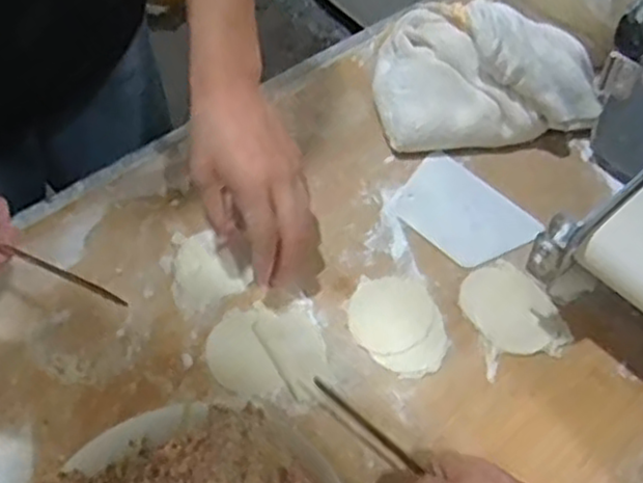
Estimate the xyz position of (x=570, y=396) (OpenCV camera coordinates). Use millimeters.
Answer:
(191, 119, 554)

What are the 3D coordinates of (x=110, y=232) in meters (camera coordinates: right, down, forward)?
(-0.178, -0.006, 0.642)

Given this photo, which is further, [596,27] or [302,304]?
[596,27]

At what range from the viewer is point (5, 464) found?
0.52m

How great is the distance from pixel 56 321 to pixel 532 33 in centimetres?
47.5

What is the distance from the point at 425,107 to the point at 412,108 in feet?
0.04

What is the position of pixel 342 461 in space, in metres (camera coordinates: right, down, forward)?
(0.015, 0.159, 0.524)

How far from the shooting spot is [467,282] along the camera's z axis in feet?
2.02

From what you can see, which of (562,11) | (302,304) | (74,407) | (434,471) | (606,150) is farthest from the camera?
(562,11)

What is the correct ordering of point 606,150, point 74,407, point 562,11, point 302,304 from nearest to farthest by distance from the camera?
1. point 74,407
2. point 302,304
3. point 606,150
4. point 562,11

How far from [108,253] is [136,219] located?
0.04m

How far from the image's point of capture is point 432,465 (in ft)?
1.57

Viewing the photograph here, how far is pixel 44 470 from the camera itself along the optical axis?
52.0cm

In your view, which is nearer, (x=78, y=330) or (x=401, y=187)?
(x=78, y=330)

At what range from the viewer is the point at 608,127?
2.163 feet

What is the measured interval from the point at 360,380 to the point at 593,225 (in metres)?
0.21

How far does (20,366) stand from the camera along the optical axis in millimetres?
568

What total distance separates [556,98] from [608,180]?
9.0 cm

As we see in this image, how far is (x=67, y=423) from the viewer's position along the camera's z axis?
0.54m

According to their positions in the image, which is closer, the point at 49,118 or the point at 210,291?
the point at 210,291

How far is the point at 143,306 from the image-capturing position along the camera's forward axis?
600 mm

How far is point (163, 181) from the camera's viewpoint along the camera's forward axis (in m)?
0.68

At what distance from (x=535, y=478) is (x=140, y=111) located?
0.54m
